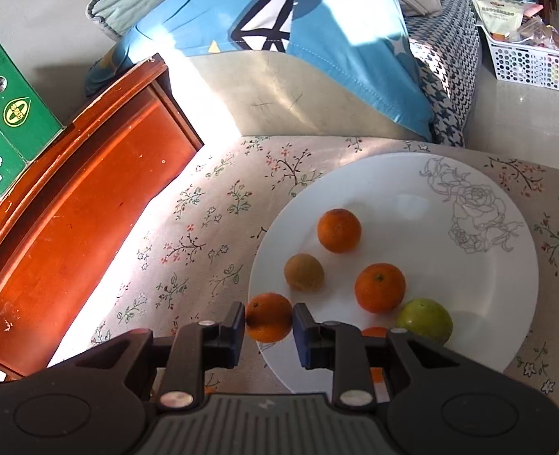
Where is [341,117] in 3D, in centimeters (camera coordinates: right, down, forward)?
(6.2, -11.0, 28.7)

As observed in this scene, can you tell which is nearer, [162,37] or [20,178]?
[20,178]

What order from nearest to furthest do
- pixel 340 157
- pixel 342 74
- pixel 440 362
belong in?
pixel 440 362
pixel 342 74
pixel 340 157

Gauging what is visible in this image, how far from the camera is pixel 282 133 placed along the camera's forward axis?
354 mm

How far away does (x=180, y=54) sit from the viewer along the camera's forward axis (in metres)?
0.326

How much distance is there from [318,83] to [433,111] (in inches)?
4.81

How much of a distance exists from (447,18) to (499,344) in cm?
62.2

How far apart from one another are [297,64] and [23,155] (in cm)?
30.3

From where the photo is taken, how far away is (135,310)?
28.8cm

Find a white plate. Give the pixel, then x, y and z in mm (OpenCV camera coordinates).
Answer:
[413, 191], at (105, -29, 223)

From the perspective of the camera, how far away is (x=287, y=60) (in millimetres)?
263

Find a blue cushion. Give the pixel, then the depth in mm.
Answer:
(270, 35), 245 mm

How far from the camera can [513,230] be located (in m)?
0.160

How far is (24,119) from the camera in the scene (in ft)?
0.744

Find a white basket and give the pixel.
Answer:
[532,60]

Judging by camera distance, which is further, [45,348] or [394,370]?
[45,348]

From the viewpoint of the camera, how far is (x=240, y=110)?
0.361 metres

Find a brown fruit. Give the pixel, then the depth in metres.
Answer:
(303, 271), 0.206 metres

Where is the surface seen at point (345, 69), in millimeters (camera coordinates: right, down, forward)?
(58, -137, 236)

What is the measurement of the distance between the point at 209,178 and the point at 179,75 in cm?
15.2

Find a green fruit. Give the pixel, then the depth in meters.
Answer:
(426,320), 0.143 meters

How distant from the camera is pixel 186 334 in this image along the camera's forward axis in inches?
3.35
